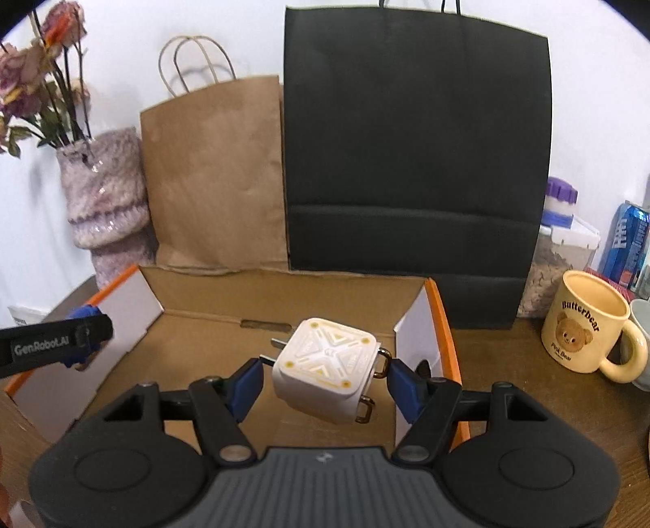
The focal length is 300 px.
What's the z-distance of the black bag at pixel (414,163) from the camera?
~24.1 cm
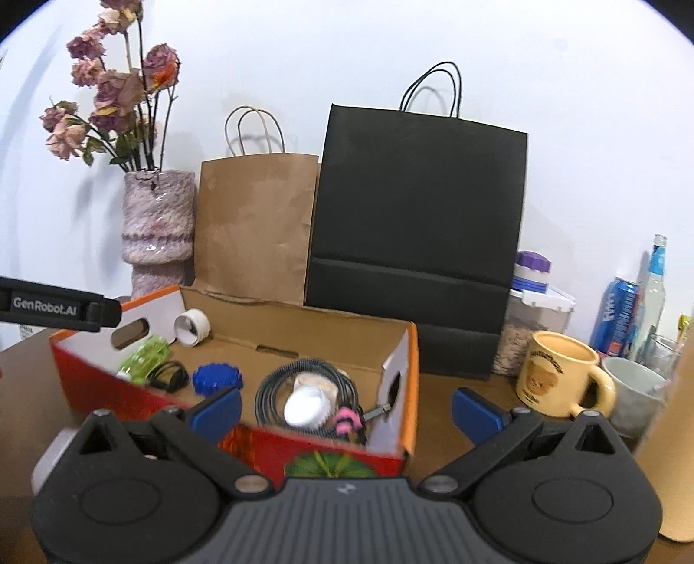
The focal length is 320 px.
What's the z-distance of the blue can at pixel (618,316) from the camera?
~40.9 cm
